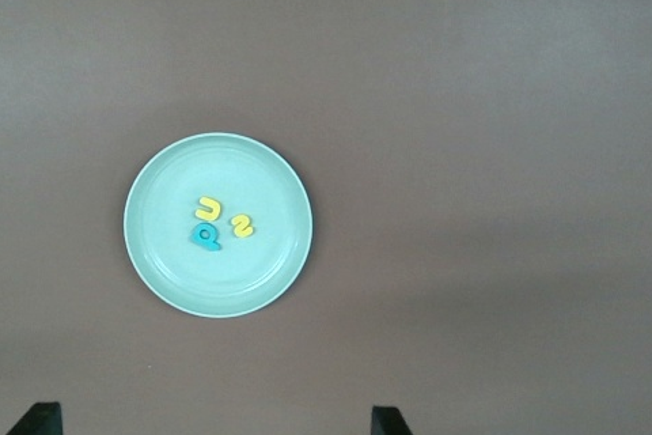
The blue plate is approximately twenty centimetres in width.
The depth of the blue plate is fifty-eight centimetres.
